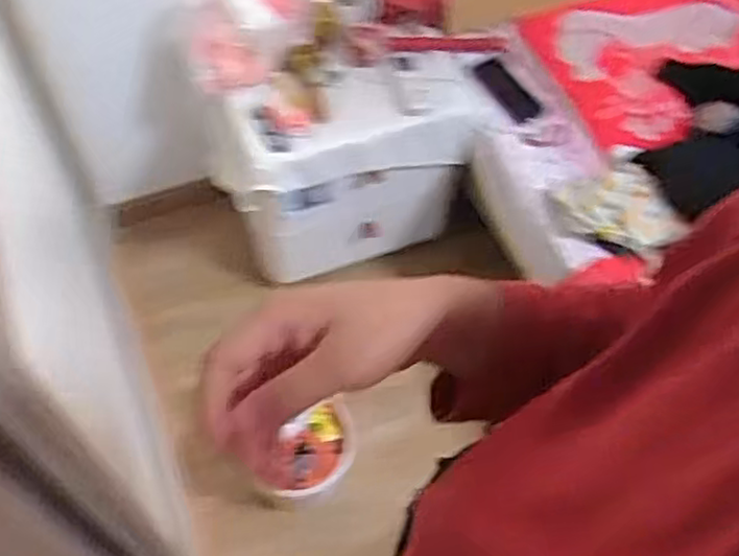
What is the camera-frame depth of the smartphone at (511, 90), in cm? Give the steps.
Edge pixels: (480, 62), (534, 119)
Physical size across the view ≈ 14.7 cm
Apparent size = √((534 − 480)² + (119 − 62)²) = 79 px
Focal length ≈ 750 px
Distance = focal length × physical size ÷ apparent size = 750 × 14.7 ÷ 79 = 139.6 cm
